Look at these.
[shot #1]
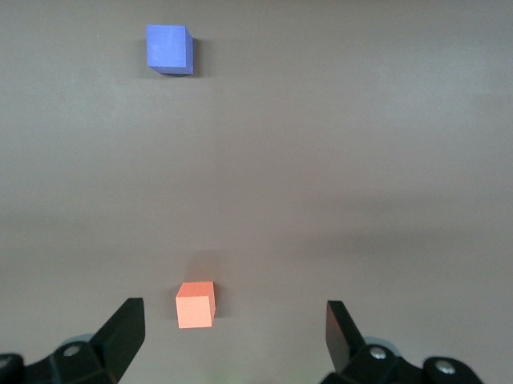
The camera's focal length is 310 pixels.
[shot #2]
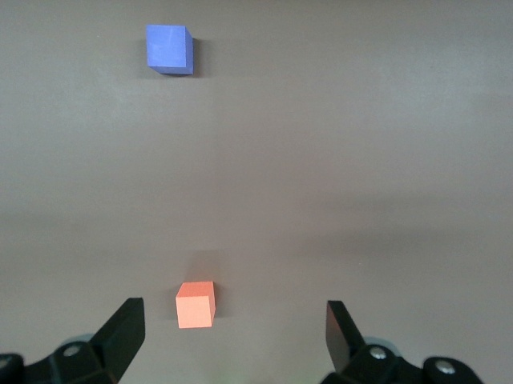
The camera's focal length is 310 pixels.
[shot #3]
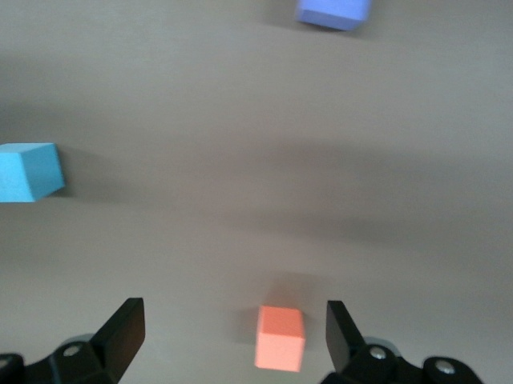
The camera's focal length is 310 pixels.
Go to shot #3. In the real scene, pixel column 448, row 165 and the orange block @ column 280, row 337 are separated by 12.6 inches, point to point.
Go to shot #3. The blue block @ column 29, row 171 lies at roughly 14.2 inches from the camera.
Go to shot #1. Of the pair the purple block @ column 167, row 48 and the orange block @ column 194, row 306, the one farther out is the orange block.
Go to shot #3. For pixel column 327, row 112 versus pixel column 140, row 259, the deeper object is pixel column 140, row 259.
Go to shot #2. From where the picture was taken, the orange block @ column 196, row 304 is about 22.0 inches away.
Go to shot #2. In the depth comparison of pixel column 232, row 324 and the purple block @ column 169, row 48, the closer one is the purple block @ column 169, row 48.
